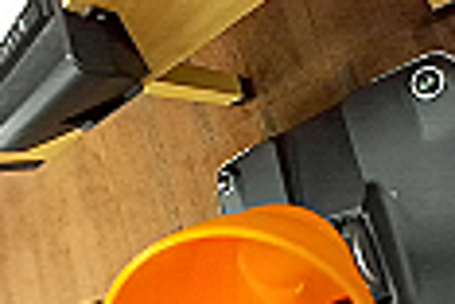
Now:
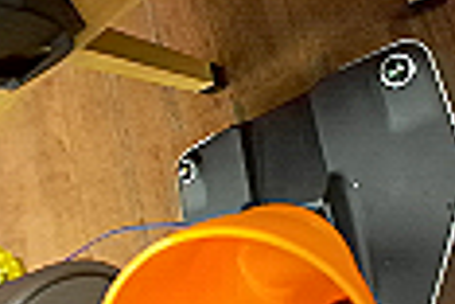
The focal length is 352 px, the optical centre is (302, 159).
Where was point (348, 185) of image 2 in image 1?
[383, 193]
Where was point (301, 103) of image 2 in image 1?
[333, 114]
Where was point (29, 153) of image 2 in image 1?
[69, 169]
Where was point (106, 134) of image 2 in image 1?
[141, 148]
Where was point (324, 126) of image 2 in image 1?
[358, 137]
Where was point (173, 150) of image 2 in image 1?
[205, 160]
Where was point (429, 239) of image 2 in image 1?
out of view
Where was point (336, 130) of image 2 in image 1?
[370, 141]
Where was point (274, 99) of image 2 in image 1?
[302, 108]
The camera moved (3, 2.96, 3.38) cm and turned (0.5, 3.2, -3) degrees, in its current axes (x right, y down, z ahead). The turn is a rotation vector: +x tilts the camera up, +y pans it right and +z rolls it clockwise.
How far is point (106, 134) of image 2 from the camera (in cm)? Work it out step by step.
Match in image 1: (141, 148)
Lens distortion: small
Without the rotation = (141, 148) rotated by (-0.5, -3.2, 3) degrees = (117, 142)
Parallax in x = 117 - 106 = 11 px
Pixels from centre = 117 - 302 = -185 px
Depth = (focal length · move right - pixels from centre · move ahead) / parallax = (352 · 3 - (-185) · 3.38) / 11 = (1056 - (-625.3)) / 11 = 1681.3 / 11 = 152.8 cm
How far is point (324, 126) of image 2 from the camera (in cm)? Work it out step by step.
Match in image 1: (358, 137)
Lens distortion: small
Without the rotation = (358, 137) rotated by (-0.5, -3.2, 3) degrees = (339, 143)
Parallax in y = 143 - 126 = 17 px
Pixels from centre = 143 - 159 = -16 px
Depth = (focal length · move down - pixels from centre · move ahead) / parallax = (352 · 2.96 - (-16) · 3.38) / 17 = (1041.92 - (-54.08)) / 17 = 1096 / 17 = 64.5 cm
